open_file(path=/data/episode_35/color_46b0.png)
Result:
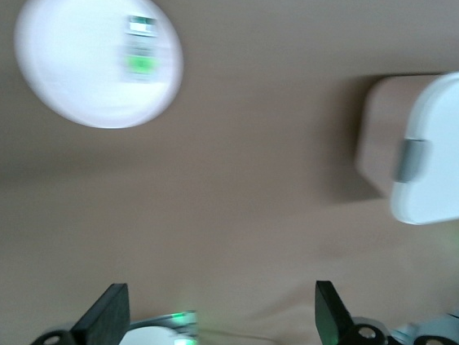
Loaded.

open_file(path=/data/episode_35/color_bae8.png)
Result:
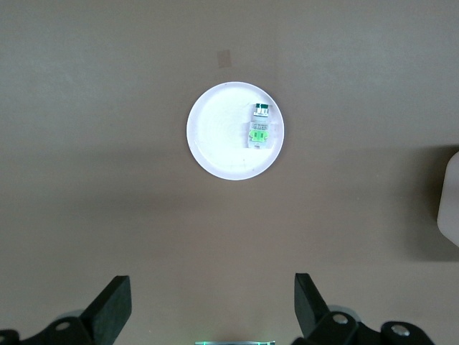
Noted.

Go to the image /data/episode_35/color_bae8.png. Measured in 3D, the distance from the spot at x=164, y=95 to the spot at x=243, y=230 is 12 inches.
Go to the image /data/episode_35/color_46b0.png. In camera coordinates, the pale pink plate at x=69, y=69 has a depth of 17 inches.
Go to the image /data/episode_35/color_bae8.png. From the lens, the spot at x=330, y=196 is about 23 inches away.
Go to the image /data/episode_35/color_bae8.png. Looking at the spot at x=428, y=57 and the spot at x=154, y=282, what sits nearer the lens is the spot at x=428, y=57.
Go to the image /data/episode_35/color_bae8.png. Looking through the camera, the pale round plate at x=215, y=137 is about 21 inches away.
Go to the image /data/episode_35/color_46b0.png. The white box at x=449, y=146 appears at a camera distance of 18 inches.
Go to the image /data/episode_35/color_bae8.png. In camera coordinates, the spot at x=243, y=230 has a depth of 23 inches.
